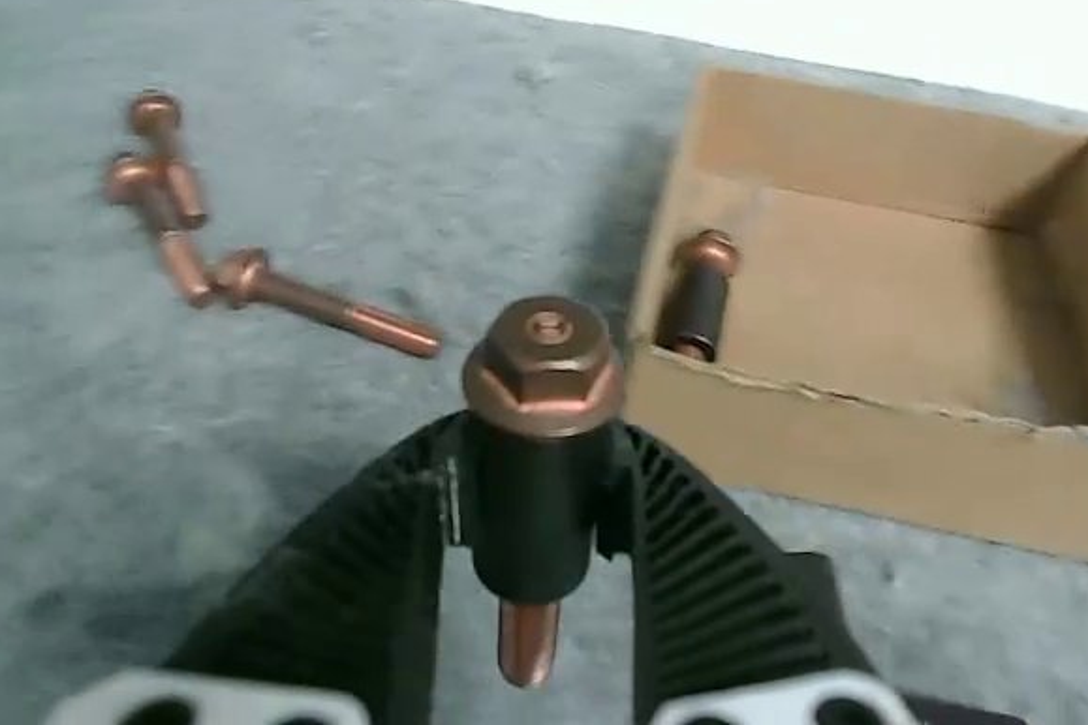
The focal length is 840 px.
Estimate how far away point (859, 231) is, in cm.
33.5
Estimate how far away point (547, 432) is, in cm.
10.7
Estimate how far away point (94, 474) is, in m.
0.220
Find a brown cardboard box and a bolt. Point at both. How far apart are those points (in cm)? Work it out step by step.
Brown cardboard box: at (949, 284), depth ≈ 31.4 cm
Bolt: at (245, 275), depth ≈ 26.7 cm
Gap in the image plane ≈ 24.2 cm
Depth gap = 31.4 - 26.7 = 4.7 cm
Straight-line distance = √(gap in the image plane² + depth gap²) = √(24.2² + 4.7²) = 24.7 cm
